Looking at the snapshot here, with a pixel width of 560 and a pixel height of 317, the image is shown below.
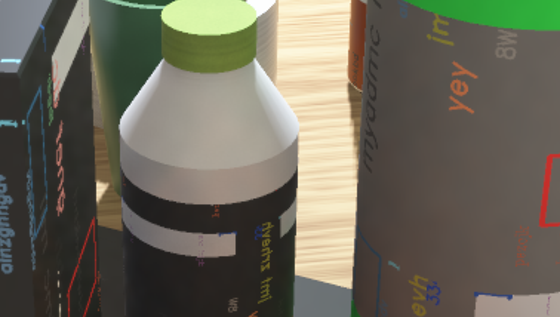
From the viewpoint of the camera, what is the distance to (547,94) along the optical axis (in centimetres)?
45.3

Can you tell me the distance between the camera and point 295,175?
534 millimetres

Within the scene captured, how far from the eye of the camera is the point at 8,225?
35.3 centimetres

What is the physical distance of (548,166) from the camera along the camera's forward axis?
0.465 metres

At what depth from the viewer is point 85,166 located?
1.365 feet
